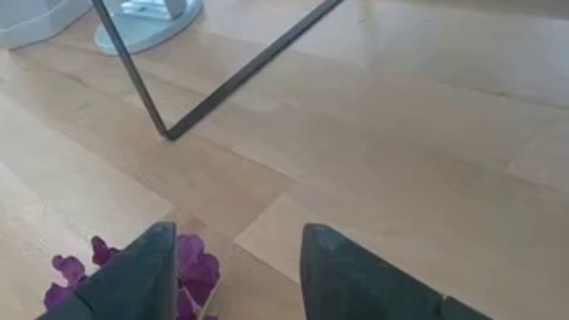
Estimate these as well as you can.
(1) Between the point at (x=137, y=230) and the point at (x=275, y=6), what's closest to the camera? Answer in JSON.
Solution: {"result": "point at (x=137, y=230)"}
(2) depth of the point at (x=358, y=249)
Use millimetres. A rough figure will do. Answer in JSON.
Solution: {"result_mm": 94}
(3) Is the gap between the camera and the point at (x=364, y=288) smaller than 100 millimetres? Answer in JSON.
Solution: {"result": true}
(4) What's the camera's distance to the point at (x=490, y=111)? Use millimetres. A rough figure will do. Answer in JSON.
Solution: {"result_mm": 294}
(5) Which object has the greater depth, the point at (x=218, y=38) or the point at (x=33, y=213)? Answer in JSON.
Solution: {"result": "point at (x=218, y=38)"}
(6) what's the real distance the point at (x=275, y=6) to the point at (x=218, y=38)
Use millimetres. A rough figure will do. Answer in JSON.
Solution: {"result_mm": 55}
